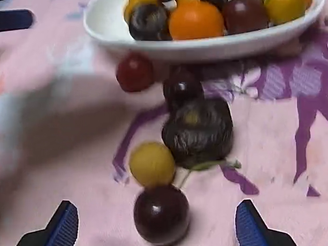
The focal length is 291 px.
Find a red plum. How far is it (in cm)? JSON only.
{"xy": [135, 72], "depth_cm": 22.1}
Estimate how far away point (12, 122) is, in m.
0.24
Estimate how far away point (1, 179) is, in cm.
19.6
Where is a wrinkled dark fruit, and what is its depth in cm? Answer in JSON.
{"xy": [199, 131], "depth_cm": 16.1}
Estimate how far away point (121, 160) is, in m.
0.18
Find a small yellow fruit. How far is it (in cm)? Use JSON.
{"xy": [152, 164], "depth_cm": 15.4}
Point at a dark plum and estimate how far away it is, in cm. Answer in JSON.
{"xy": [182, 88], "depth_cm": 18.9}
